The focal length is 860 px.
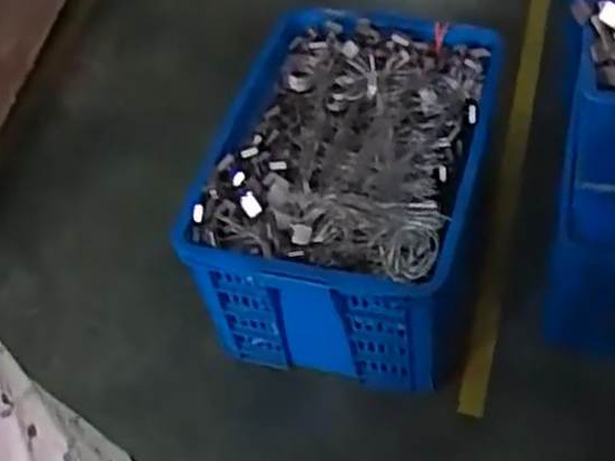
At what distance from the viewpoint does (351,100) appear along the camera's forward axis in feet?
5.390

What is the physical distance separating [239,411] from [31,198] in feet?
2.172

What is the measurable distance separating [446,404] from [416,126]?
1.706 ft

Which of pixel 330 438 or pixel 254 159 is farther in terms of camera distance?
pixel 330 438

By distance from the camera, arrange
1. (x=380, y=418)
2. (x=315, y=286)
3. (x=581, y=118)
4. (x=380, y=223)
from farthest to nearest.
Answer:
(x=380, y=418), (x=380, y=223), (x=315, y=286), (x=581, y=118)

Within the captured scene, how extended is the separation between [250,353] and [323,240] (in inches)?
13.16

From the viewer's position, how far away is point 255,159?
148.2 cm

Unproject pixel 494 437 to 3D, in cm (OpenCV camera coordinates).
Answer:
(32.5, 35.9, 147.8)

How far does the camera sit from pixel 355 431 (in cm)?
161.7

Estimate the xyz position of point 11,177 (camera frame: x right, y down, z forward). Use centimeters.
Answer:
(-64.2, -11.8, 192.8)

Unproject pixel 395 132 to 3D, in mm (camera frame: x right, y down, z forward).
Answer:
(166, -184, 1597)

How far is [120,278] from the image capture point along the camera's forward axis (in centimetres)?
182.8

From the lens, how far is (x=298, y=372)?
65.92 inches

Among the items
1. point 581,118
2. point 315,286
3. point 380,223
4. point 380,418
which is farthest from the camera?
point 380,418

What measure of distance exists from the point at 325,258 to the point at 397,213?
0.179 m

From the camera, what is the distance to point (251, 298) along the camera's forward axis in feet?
4.714

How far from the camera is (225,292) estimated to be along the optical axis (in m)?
1.453

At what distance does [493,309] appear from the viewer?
148.3cm

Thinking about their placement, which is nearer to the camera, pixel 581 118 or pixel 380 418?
pixel 581 118

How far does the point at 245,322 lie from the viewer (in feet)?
4.996

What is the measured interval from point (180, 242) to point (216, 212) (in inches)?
3.38

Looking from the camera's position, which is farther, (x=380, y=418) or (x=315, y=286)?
(x=380, y=418)

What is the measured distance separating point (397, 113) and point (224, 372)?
62.0 cm
